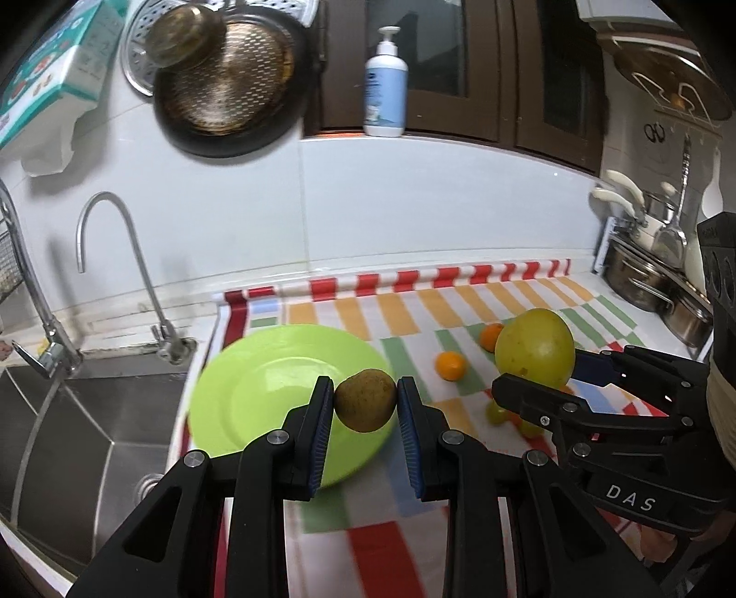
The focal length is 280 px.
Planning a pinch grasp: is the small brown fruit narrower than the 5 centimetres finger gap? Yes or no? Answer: yes
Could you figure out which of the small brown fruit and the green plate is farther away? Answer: the green plate
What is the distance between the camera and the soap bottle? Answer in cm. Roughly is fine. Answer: about 30 centimetres
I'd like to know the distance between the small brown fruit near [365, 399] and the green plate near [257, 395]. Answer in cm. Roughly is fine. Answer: about 22 centimetres
